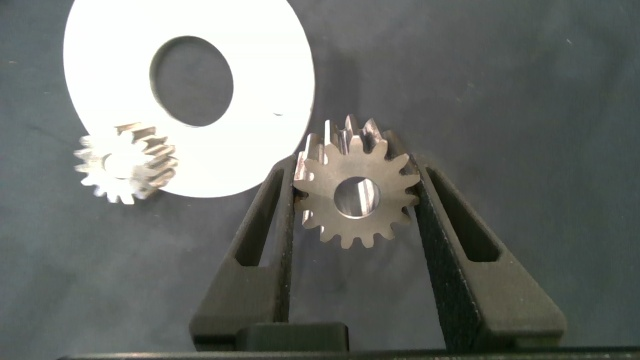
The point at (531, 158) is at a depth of 20.3 cm.
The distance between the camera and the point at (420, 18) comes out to 18.0 cm.
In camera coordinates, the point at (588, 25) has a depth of 18.1 cm.
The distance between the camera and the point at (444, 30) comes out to 18.2 cm.
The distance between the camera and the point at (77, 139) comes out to 19.9 cm.
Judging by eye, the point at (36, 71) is 18.7 cm from the camera.
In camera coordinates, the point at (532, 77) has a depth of 18.9 cm.
